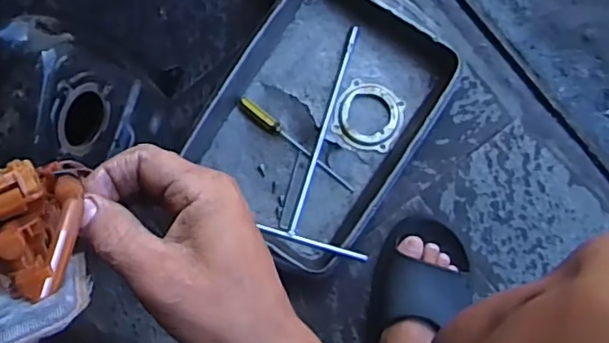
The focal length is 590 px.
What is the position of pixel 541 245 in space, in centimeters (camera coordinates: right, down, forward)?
(30.1, 9.6, 78.0)

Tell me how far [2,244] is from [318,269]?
548 millimetres

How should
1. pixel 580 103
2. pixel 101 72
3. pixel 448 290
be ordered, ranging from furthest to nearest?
pixel 580 103
pixel 448 290
pixel 101 72

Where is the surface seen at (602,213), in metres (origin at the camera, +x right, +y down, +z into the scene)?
(0.380, 0.056, 0.791)

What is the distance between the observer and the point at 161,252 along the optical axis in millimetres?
264

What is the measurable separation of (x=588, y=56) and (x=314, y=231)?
1.461 feet

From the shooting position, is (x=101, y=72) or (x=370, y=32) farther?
(x=370, y=32)

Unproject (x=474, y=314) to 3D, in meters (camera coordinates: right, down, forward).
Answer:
(0.134, 0.115, 0.479)

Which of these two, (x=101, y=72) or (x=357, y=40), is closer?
(x=101, y=72)

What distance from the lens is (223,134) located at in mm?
781

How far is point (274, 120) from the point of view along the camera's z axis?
2.572 feet

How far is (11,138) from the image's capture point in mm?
516

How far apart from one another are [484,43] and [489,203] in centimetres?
21.8

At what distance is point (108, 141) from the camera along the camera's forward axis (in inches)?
24.13

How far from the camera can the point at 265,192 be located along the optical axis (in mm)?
778

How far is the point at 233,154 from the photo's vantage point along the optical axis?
779 millimetres

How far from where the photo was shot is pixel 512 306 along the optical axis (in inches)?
17.07

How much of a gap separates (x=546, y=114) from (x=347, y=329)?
38.5 centimetres

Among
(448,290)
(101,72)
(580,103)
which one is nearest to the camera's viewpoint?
(101,72)

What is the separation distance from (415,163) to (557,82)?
0.232 metres

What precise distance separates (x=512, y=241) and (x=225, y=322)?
0.596 meters

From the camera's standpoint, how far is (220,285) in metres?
0.265
